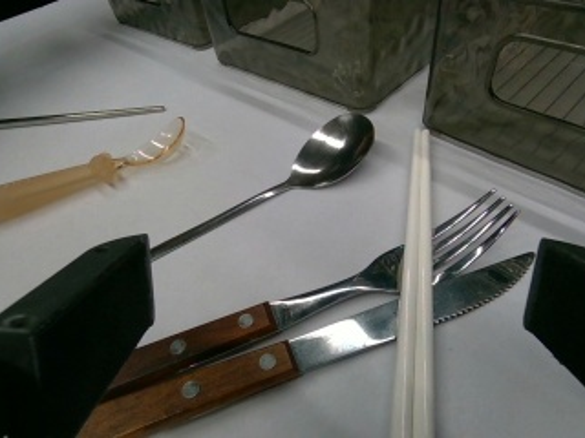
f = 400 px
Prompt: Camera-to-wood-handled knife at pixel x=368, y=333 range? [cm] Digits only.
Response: 15

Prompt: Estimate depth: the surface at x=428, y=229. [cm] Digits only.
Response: 17

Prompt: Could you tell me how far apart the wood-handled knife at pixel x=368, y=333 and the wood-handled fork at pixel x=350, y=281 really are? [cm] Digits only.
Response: 2

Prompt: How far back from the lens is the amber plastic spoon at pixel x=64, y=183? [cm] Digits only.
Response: 23

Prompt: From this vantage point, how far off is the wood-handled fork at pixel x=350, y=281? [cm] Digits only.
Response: 16

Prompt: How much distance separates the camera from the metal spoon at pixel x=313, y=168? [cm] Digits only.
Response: 20

